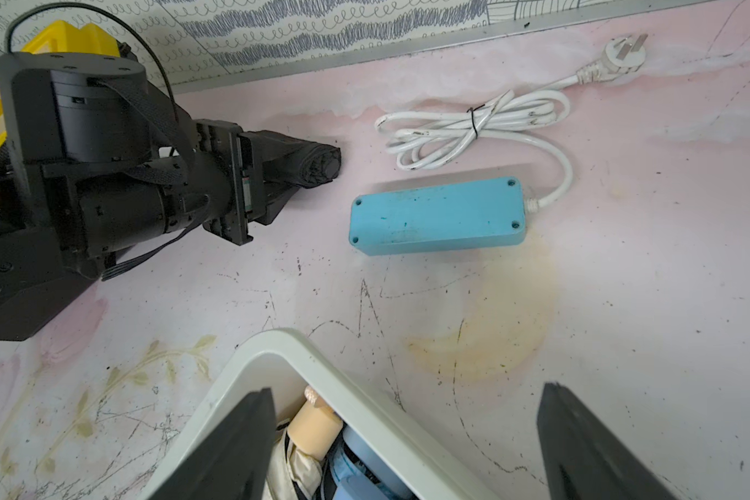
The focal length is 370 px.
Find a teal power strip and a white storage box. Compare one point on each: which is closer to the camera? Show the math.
Teal power strip: pixel (468, 215), depth ≈ 31.8 cm
White storage box: pixel (276, 360), depth ≈ 20.9 cm
Comparison: 20.9 < 31.8
Closer: white storage box
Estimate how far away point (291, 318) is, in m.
0.372
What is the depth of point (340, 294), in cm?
36.4
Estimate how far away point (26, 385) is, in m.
0.461
